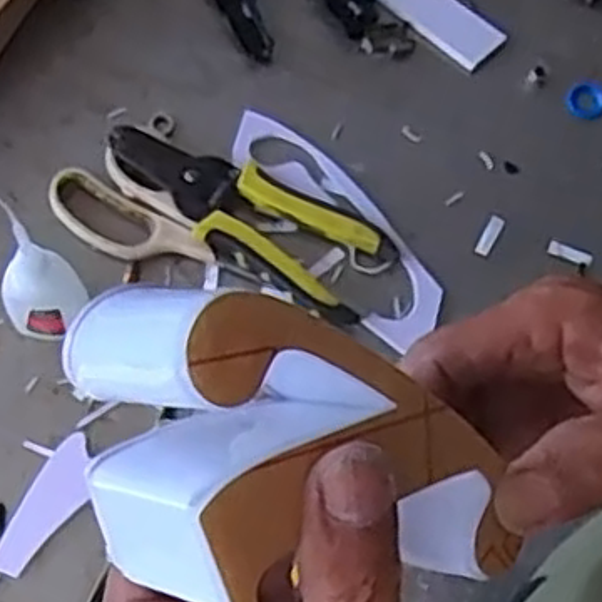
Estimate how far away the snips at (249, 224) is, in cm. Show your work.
Endpoints: (110, 127), (378, 273)
Real size ≈ 17.5 cm
Apparent size = √((378 − 110)² + (273 − 127)²) = 305 px
Focal length ≈ 1010 px
Depth = focal length × real size / apparent size = 1010 × 17.5 / 305 = 58.0 cm
